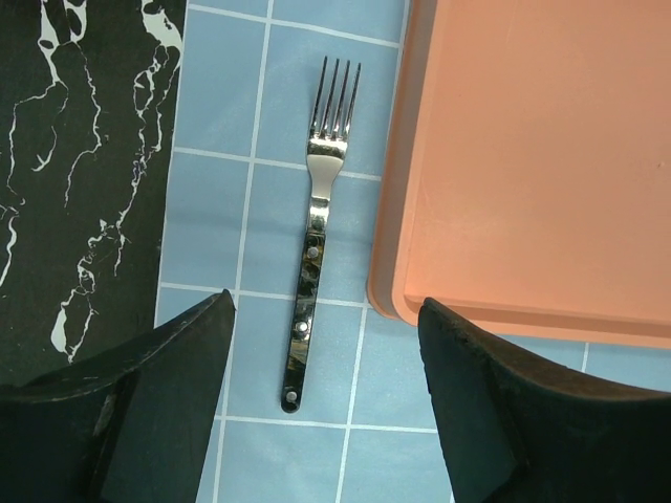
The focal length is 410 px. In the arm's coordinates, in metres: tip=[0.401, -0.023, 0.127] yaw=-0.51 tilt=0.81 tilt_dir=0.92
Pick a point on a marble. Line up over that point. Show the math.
Marble: pixel (89, 70)
Going straight down, the gripper lands at: (302, 274)
Gap right in the picture: about -0.120 m
Gap up in the picture: about 0.117 m
Picture right, in the arm's axes = (cos(yaw), sin(yaw)) = (cos(-0.51), sin(-0.51)) = (0.873, -0.488)
Picture up, in the arm's axes = (-sin(yaw), cos(yaw)) = (0.488, 0.873)
Move = gap right * picture right + gap up * picture up = -0.120 * (0.873, -0.488) + 0.117 * (0.488, 0.873) = (-0.048, 0.161) m
New position = tip + move = (0.401, -0.023) + (-0.048, 0.161) = (0.353, 0.138) m
Distance to move = sqrt((-0.048)^2 + 0.161^2) = 0.168 m
Lined up to begin with (within 0.02 m)? 0.168 >= 0.02, so no
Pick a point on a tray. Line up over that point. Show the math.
Tray: pixel (525, 214)
Going straight down, the gripper lands at: (302, 274)
Gap right in the picture: about 0.140 m
Gap up in the picture: about 0.036 m
Picture right, in the arm's axes = (cos(yaw), sin(yaw)) = (cos(-0.51), sin(-0.51)) = (0.873, -0.488)
Picture up, in the arm's axes = (-sin(yaw), cos(yaw)) = (0.488, 0.873)
Move = gap right * picture right + gap up * picture up = 0.140 * (0.873, -0.488) + 0.036 * (0.488, 0.873) = (0.140, -0.037) m
New position = tip + move = (0.401, -0.023) + (0.140, -0.037) = (0.541, -0.060) m
Distance to move = sqrt(0.140^2 + (-0.037)^2) = 0.145 m
Lined up to begin with (within 0.02 m)? 0.145 >= 0.02, so no
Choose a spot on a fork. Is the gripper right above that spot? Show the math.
Fork: pixel (329, 126)
Going straight down, the gripper lands at: (302, 274)
Gap right in the picture: about 0.017 m
Gap up in the picture: about 0.089 m
Picture right, in the arm's axes = (cos(yaw), sin(yaw)) = (cos(-0.51), sin(-0.51)) = (0.873, -0.488)
Picture up, in the arm's axes = (-sin(yaw), cos(yaw)) = (0.488, 0.873)
Move = gap right * picture right + gap up * picture up = 0.017 * (0.873, -0.488) + 0.089 * (0.488, 0.873) = (0.058, 0.069) m
New position = tip + move = (0.401, -0.023) + (0.058, 0.069) = (0.459, 0.046) m
Distance to move = sqrt(0.058^2 + 0.069^2) = 0.090 m
Lined up (within 0.02 m)? 0.090 >= 0.02, so no
